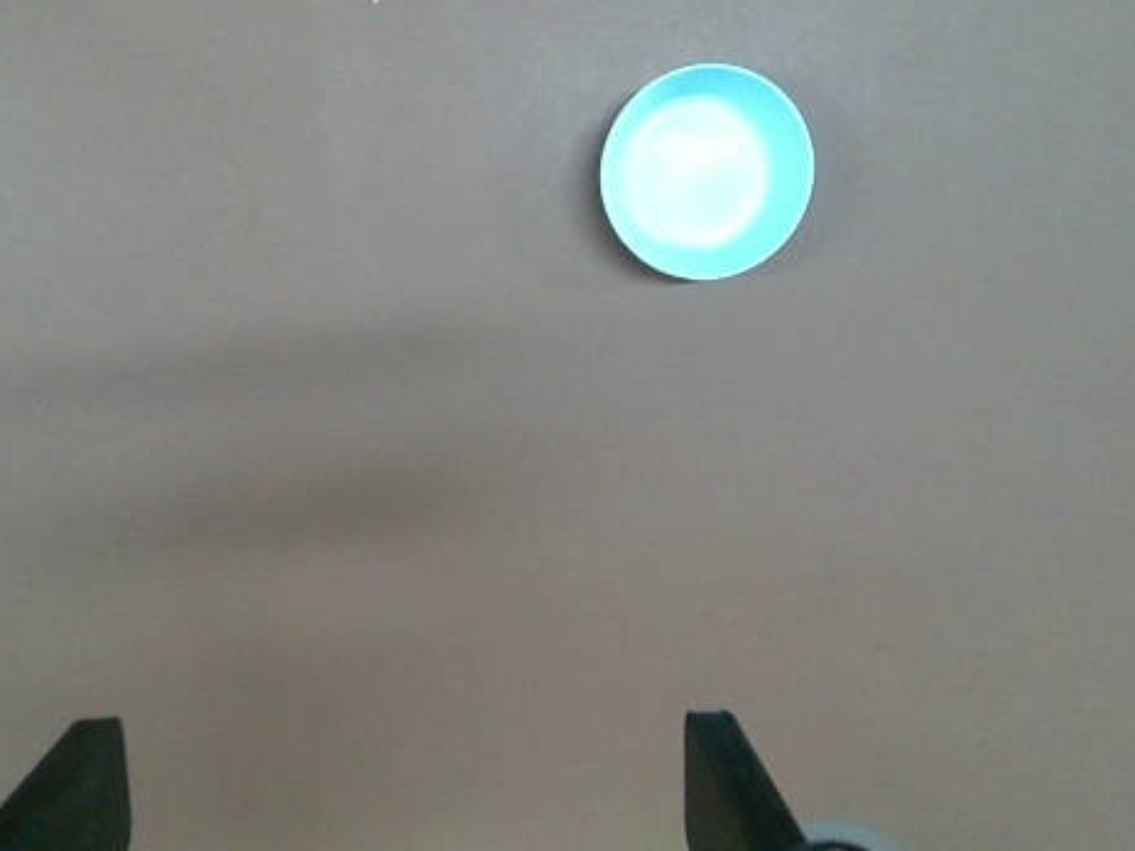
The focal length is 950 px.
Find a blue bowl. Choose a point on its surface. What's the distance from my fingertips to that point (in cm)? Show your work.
Where the fingertips would meet: pixel (407, 729), depth ~ 16.4 cm
Blue bowl: pixel (704, 165), depth ~ 56.9 cm
Forward = object depth - fingertip depth = 56.9 - 16.4 = 40.5 cm
Right of the fingertips ~ 15.2 cm
Down from the fingertips ~ -19.1 cm
Straight-line distance = sqrt(forward**2 + right**2 + down**2) = sqrt(40.5**2 + 15.2**2 + (-19.1)**2) = 47.3 cm
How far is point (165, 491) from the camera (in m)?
0.637
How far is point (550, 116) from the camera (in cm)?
57.4
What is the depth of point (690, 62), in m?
0.565
